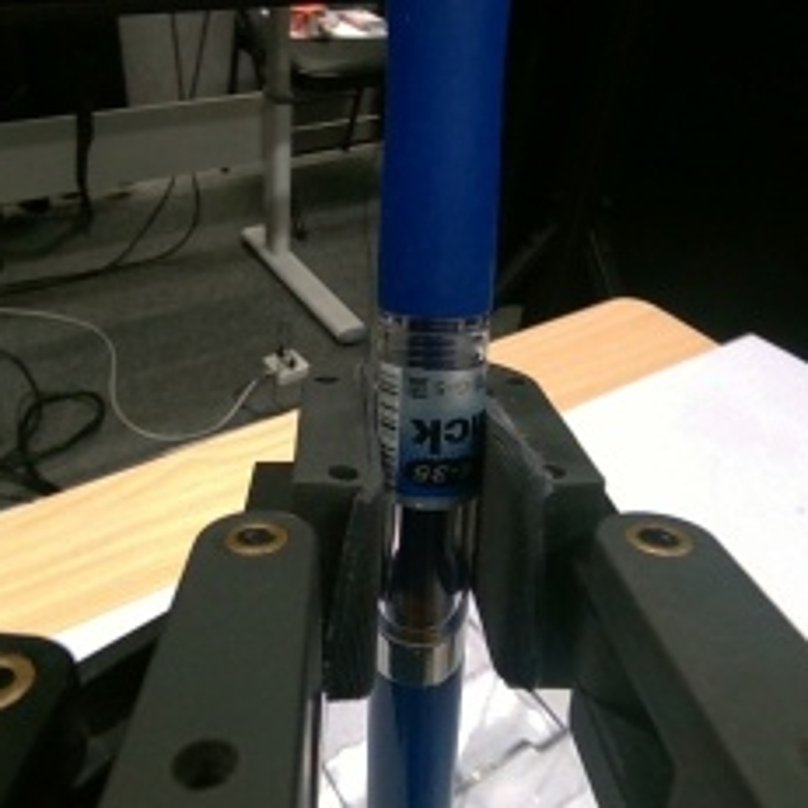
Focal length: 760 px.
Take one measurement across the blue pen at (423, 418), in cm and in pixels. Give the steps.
Real span ≈ 1.4 cm
Edges: (377, 416), (482, 421)
Span in the image = sqrt((482 - 377)^2 + (421 - 416)^2) = 105 px
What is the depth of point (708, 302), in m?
1.140
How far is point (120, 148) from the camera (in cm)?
147.2
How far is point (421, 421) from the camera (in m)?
0.097
